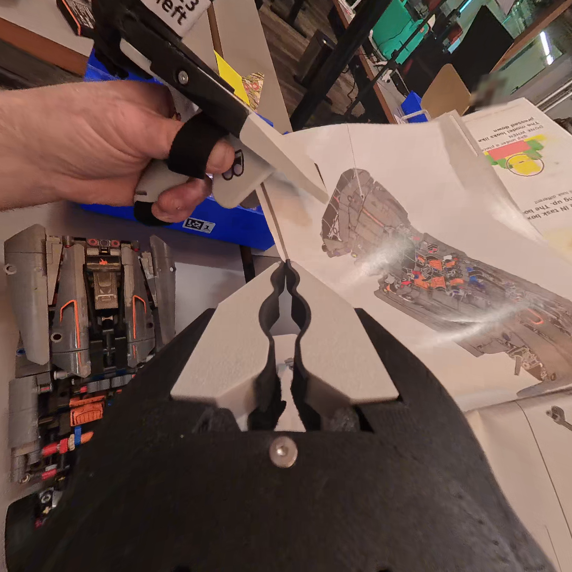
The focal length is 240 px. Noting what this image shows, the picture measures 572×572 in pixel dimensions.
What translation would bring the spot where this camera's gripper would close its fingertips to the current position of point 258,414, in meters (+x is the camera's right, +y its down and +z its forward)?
(-0.036, 0.180, 0.157)

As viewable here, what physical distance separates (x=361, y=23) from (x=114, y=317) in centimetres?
80.5

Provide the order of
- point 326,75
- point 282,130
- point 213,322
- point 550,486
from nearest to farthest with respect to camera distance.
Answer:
point 213,322 → point 550,486 → point 282,130 → point 326,75

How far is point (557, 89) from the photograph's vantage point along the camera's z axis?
428.7 cm

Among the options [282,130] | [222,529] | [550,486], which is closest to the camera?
[222,529]

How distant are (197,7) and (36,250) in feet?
0.681

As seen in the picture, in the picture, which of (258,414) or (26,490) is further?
(258,414)

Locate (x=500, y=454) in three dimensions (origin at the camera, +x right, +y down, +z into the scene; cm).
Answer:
(14.0, 11.0, 15.6)

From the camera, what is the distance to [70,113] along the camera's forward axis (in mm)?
128

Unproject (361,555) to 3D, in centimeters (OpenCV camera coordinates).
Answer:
(1.2, 4.2, 3.8)

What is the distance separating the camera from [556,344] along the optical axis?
0.162 m

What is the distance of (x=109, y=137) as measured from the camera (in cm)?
13.6

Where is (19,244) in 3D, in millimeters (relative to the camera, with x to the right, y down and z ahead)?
(-200, -31, 180)

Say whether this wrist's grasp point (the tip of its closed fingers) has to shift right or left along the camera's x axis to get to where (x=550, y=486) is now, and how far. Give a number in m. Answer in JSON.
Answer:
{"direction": "right", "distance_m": 0.163}

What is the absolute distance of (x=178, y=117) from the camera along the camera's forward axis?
15.5cm

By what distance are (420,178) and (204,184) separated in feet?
0.571

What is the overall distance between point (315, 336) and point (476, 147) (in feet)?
0.885

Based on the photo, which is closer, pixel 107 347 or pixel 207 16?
pixel 107 347

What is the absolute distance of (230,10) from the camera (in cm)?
64.4

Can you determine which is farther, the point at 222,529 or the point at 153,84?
the point at 153,84

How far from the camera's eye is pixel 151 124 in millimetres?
137

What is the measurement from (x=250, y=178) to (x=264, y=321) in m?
0.104

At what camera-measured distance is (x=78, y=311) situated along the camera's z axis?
0.631ft

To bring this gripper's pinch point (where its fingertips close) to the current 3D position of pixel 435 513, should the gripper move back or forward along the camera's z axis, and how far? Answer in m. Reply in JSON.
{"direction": "back", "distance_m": 0.111}

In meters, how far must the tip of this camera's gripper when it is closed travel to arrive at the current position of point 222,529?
0.126

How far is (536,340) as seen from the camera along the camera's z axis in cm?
16.4

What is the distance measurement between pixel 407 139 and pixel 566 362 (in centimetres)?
20.3
